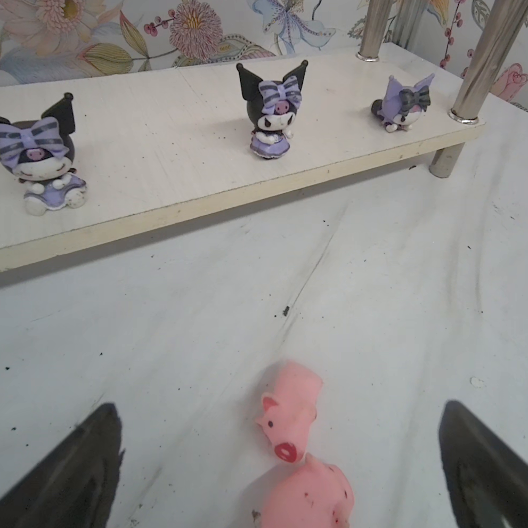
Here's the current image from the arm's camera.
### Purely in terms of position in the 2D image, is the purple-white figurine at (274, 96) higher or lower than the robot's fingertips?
Higher

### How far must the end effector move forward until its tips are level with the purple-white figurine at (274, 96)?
7.4 inches

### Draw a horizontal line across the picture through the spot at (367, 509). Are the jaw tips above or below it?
Above

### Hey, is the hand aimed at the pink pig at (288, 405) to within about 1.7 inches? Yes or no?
No

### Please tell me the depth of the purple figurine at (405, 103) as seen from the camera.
12.0 inches

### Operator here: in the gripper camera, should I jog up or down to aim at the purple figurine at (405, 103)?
Up

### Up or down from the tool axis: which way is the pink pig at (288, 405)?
Down

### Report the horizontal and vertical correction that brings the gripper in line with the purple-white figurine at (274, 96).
Left 0.1 inches, then up 1.9 inches

